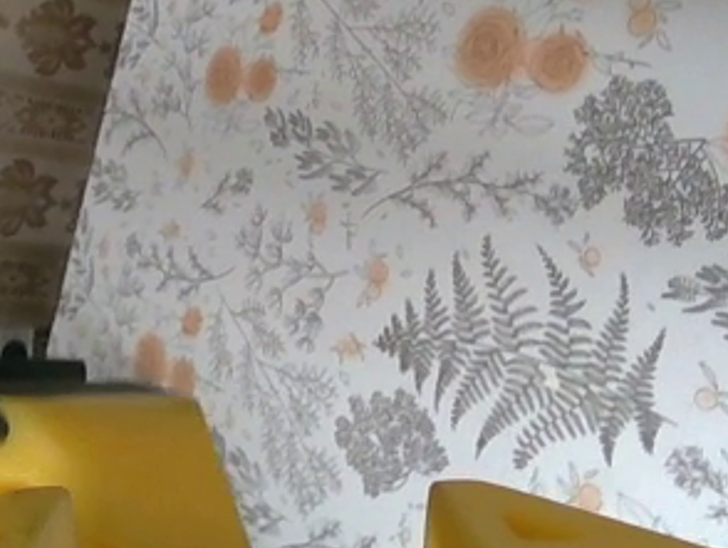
Could you tell me how far apart the surface at column 521, row 385 and the surface at column 404, row 415 really are? Tell me briefly.
They're about 0.072 m apart.
Depth estimate for the surface at column 461, row 474, please. Tell me briefly.
Roughly 0.479 m.
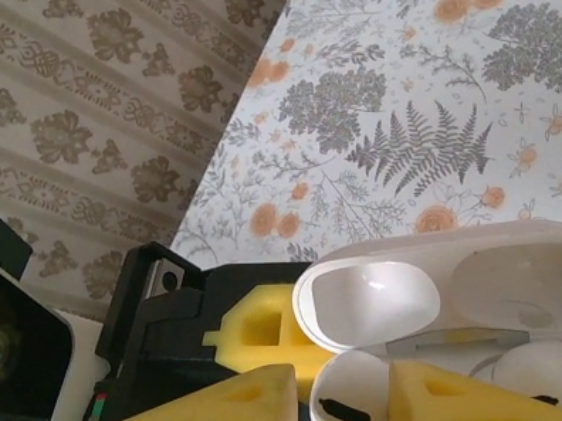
Could you tell me how far apart the surface at column 115, row 312 and the surface at column 180, row 328 really are? Tell me briefly.
They're about 0.028 m apart.
Depth estimate for the surface at column 180, row 328, please. Tell me briefly.
Roughly 0.141 m.
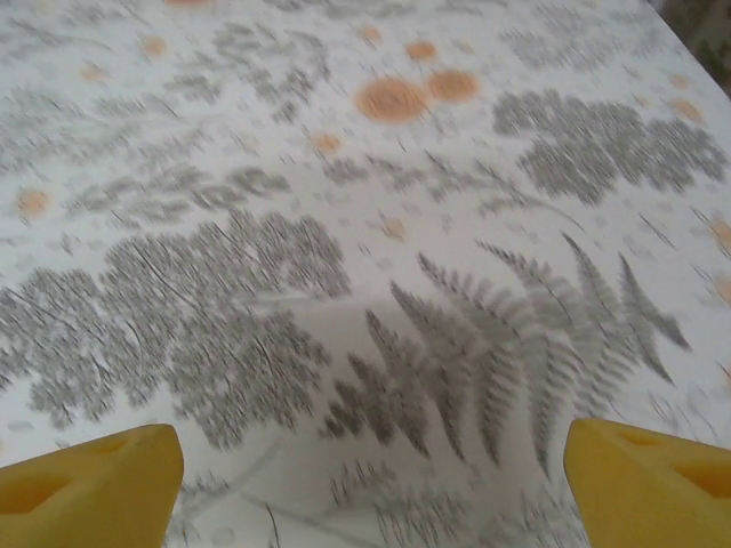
Could you tell me how far apart the surface at column 136, row 155 and the surface at column 272, row 322 really are? Tell me briefly.
They're about 0.125 m apart.
Depth estimate for the surface at column 674, row 338, please. Tell me briefly.
Roughly 0.189 m.
